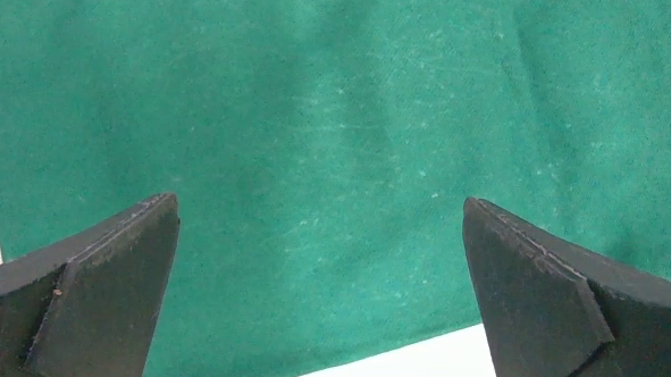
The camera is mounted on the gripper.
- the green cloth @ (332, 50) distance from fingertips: 131 mm
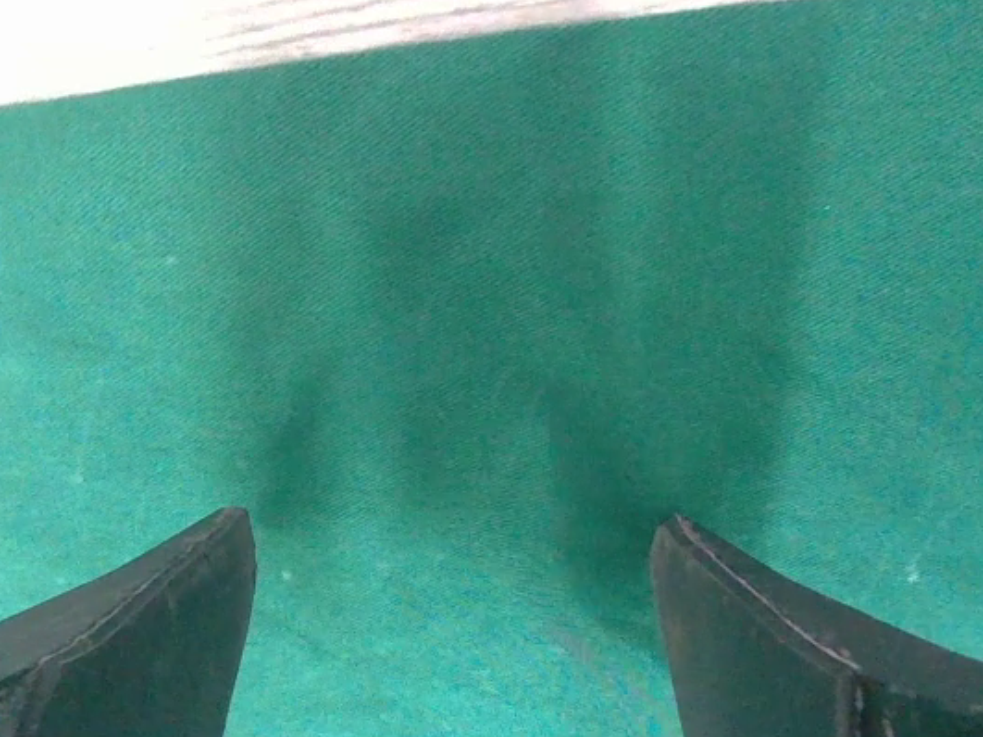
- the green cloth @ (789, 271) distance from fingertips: 74 mm
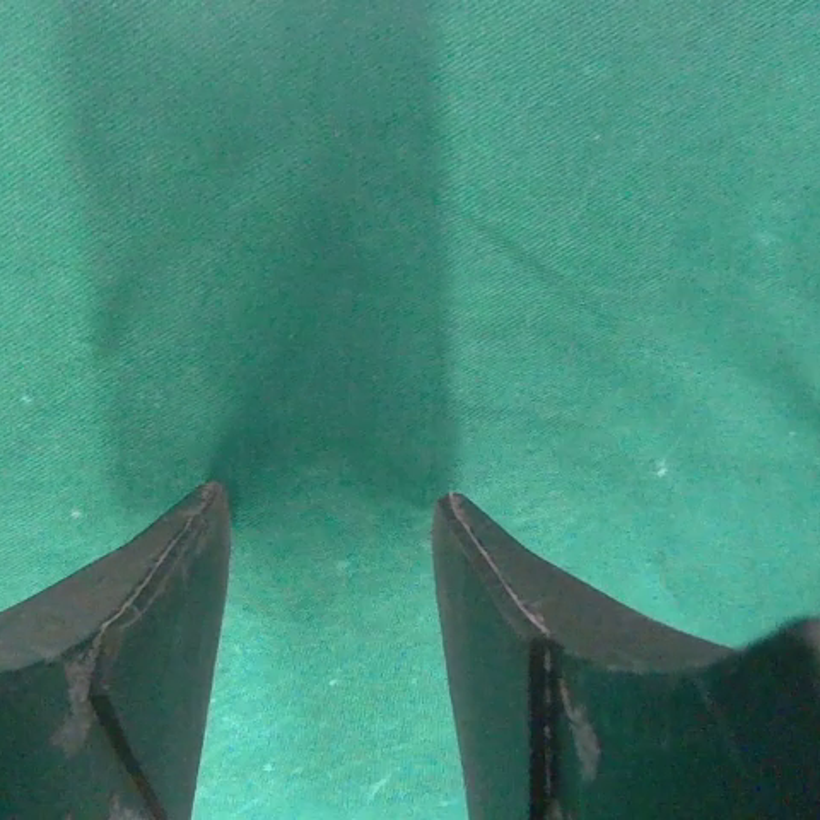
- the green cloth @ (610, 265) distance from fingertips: 71 mm
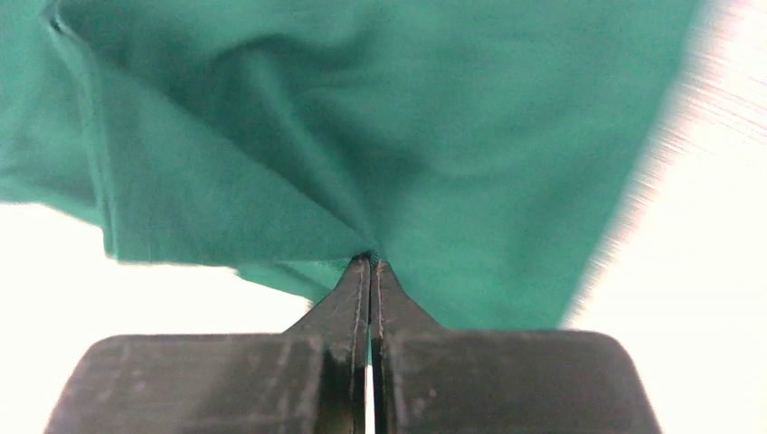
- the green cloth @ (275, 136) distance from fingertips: 165 mm
